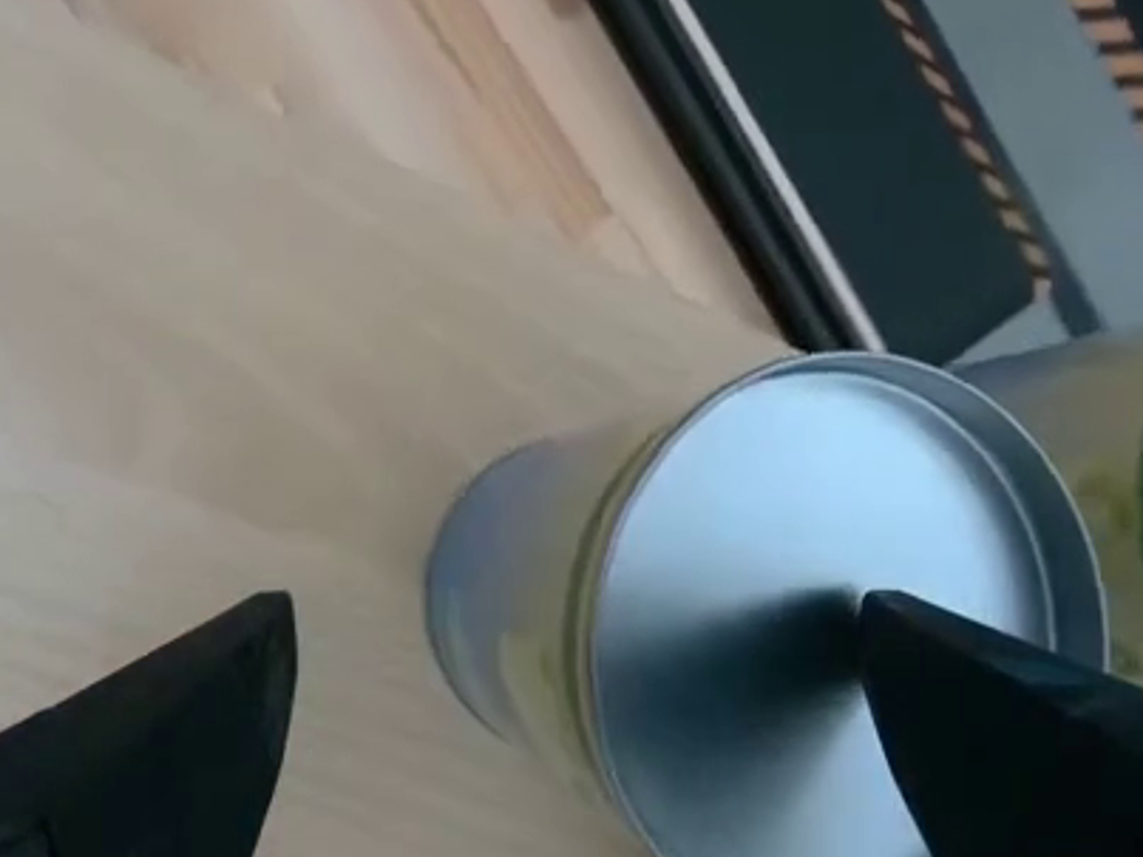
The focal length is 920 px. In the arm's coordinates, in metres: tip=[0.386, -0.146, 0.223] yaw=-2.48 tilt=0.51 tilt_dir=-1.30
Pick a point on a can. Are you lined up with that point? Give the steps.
Can: pixel (665, 546)
Where the gripper would land: (594, 622)
Error right in the picture ≈ 0.008 m
Error up in the picture ≈ 0.008 m
Picture right, in the arm's axes = (cos(yaw), sin(yaw)) = (cos(-2.48), sin(-2.48)) = (-0.789, -0.614)
Picture up, in the arm's axes = (-sin(yaw), cos(yaw)) = (0.614, -0.789)
Move = error right × picture right + error up × picture up = 0.008 × (-0.789, -0.614) + 0.008 × (0.614, -0.789) = (-0.001, -0.011) m
Target = tip + move = (0.386, -0.146) + (-0.001, -0.011) = (0.385, -0.157) m
Length of the move = √((-0.001)² + (-0.011)²) = 0.011 m
Lined up (within 0.02 m)? 0.011 < 0.02, so yes
